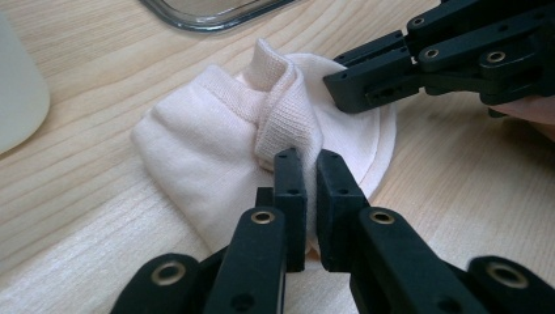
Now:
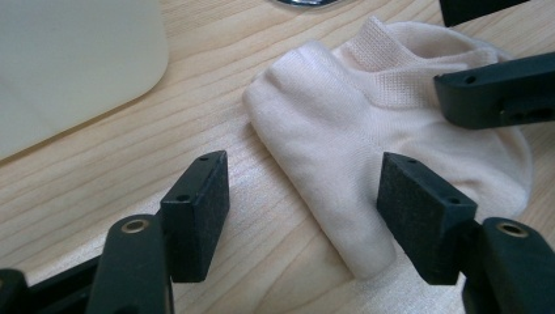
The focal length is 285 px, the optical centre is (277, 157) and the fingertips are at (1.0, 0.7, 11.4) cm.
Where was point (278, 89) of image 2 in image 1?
[165, 127]
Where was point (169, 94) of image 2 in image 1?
[55, 139]
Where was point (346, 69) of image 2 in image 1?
[240, 97]
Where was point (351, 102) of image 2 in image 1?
[241, 137]
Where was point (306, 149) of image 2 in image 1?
[198, 186]
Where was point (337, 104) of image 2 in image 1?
[226, 139]
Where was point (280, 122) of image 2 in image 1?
[170, 161]
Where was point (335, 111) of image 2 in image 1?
[225, 147]
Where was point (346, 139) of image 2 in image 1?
[238, 172]
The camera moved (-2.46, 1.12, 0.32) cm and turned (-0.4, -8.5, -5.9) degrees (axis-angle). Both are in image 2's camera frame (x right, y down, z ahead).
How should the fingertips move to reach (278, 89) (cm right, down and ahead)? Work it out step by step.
Same point in image 1: (165, 127)
Lens distortion: small
Without the rotation = (165, 127) rotated by (0.4, 8.5, 5.9) degrees = (215, 118)
Parallax in x = 215 - 278 = -63 px
Pixels from centre = 215 - 277 = -62 px
Depth = (focal length * move right - pixels from centre * move ahead) / parallax = (285 * (-2.46) - (-62) * 0.32) / (-63) = (-701.1 - (-19.84)) / (-63) = -681.26 / (-63) = 10.8 cm
Right of the camera = (x - centre x) * depth / focal length = (278 - 277) * 10.8 / 285 = 0.0 cm
Down from the camera = (y - centre y) * depth / focal length = (89 - 157) * 10.8 / 285 = -2.6 cm
From the fingertips = (right, down, depth) - fingertips = (0.0, -2.6, 10.8) - (1.0, 0.7, 11.4) = (-1.0, -3.3, -0.6) cm
Would the fingertips close on that exact spot? no
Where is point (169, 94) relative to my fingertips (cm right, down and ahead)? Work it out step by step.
Same point in image 1: (55, 139)
Lens distortion: small
Without the rotation = (55, 139) rotated by (0.4, 8.5, 5.9) degrees = (119, 120)
Parallax in x = 119 - 169 = -50 px
Pixels from centre = 119 - 277 = -158 px
Depth = (focal length * move right - pixels from centre * move ahead) / parallax = (285 * (-2.46) - (-158) * 0.32) / (-50) = (-701.1 - (-50.56)) / (-50) = -650.54 / (-50) = 13.0 cm
Right of the camera = (x - centre x) * depth / focal length = (169 - 277) * 13.0 / 285 = -4.9 cm
Down from the camera = (y - centre y) * depth / focal length = (94 - 157) * 13.0 / 285 = -2.9 cm
From the fingertips = (right, down, depth) - fingertips = (-4.9, -2.9, 13.0) - (1.0, 0.7, 11.4) = (-5.9, -3.6, 1.6) cm
Would the fingertips close on that exact spot? no
